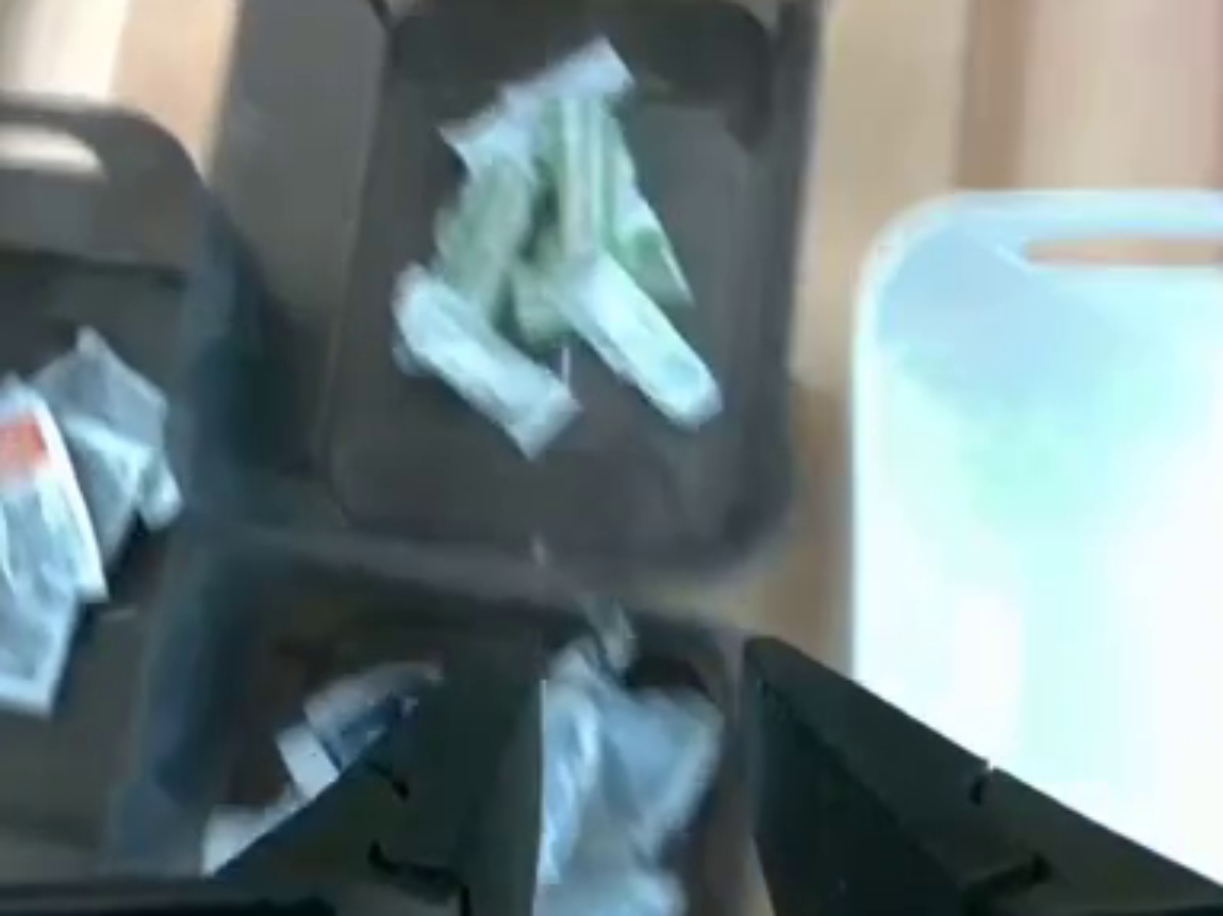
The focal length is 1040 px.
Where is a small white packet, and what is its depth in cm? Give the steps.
Position in the image: (451, 346)
Opposite edges: (396, 300), (558, 435)
Size in pixels = sqrt((558 - 396)**2 + (435 - 300)**2) = 211 px
Actual size ~ 6.0 cm
Distance = focal length * actual size / size in pixels = 1040 * 6.0 / 211 = 29.6 cm
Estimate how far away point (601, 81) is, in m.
0.306
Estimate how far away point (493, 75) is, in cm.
31.7
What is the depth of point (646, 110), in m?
0.311
